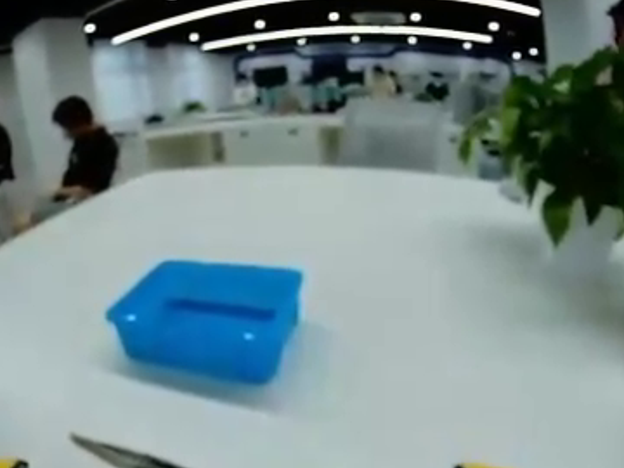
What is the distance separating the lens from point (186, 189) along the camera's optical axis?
909 millimetres

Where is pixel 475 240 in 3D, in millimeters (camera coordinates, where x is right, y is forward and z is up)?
(277, 578, -2)

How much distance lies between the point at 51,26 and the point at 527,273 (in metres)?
4.074

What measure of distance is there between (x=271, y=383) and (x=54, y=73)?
12.450 ft

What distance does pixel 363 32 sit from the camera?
4862mm

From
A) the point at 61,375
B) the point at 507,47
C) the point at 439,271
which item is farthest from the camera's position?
the point at 507,47

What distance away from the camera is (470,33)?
4.445 metres

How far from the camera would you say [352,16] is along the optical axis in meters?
4.373

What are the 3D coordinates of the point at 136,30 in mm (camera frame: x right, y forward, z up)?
(-2142, 3979, 2837)

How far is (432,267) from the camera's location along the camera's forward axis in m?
0.488

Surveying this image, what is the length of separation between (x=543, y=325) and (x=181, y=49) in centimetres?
605.0

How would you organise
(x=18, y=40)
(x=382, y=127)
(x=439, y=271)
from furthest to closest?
(x=18, y=40), (x=382, y=127), (x=439, y=271)

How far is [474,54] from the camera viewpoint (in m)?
4.738

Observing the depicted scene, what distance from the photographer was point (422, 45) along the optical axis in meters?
4.842

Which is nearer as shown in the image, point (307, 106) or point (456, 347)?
point (456, 347)

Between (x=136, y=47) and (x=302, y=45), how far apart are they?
2.456 m

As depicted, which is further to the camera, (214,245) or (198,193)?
(198,193)

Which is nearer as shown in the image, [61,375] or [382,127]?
[61,375]

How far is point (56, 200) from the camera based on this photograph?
1705 mm

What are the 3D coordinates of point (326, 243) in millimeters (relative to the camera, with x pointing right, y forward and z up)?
(23, 565, -14)

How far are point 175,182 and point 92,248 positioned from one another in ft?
1.516

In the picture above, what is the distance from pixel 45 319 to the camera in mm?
373

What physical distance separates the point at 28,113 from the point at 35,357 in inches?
151.00
